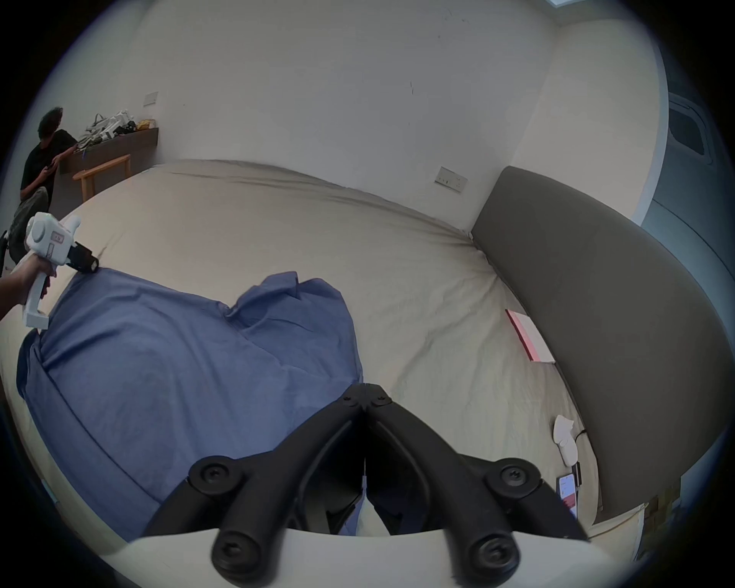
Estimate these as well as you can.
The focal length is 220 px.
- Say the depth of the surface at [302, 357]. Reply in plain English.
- It's 0.289 m away.
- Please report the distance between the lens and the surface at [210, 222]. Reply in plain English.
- Roughly 0.477 m from the viewpoint.
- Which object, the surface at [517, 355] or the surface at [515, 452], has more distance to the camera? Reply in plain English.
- My answer is the surface at [517, 355].
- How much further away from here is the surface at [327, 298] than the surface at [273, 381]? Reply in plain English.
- 0.137 m farther.
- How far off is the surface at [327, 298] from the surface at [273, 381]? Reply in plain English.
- Straight line: 0.179 m.
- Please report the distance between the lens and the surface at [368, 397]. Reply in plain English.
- About 0.091 m from the camera.
